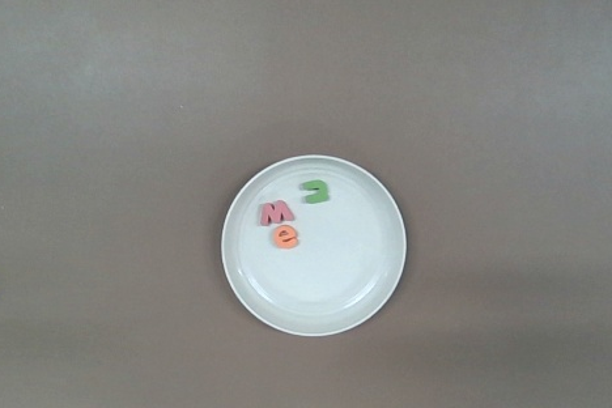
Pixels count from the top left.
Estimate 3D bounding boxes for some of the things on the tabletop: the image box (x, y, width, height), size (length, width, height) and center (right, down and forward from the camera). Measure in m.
- white plate: [221, 156, 186, 180]; [0.194, 0.194, 0.017]; [0.009, 0.049, 0.559] m

